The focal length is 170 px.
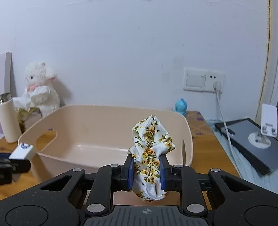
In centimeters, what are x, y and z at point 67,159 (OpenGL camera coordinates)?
(-18.4, -11.5, -39.2)

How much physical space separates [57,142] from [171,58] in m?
0.491

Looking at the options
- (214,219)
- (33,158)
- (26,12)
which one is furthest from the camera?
(26,12)

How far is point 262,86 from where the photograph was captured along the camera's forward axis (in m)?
0.640

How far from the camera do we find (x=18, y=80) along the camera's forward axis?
2.161ft

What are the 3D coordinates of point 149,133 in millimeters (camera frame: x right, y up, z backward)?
(9, -18, -151)

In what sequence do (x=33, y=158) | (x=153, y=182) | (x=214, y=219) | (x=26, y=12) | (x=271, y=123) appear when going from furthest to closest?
(x=26, y=12), (x=271, y=123), (x=33, y=158), (x=153, y=182), (x=214, y=219)

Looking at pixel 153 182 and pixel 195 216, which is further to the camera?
pixel 153 182

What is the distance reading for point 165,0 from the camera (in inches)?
20.84

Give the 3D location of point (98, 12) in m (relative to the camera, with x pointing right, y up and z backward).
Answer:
(-0.159, 0.385, -0.552)

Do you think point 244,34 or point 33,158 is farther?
point 244,34

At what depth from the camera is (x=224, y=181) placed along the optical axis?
0.257 ft

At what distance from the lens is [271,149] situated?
18.32 inches

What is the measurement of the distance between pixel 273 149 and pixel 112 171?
0.631 meters

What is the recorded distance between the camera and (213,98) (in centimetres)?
67.8

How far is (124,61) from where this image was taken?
630 mm

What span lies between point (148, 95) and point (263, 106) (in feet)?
1.477

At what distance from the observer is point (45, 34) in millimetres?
580

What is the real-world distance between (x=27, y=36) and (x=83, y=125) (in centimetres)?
54.1

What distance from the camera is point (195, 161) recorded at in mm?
390

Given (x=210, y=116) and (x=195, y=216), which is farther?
(x=210, y=116)

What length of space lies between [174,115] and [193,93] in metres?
0.354

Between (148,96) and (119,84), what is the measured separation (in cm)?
12.6
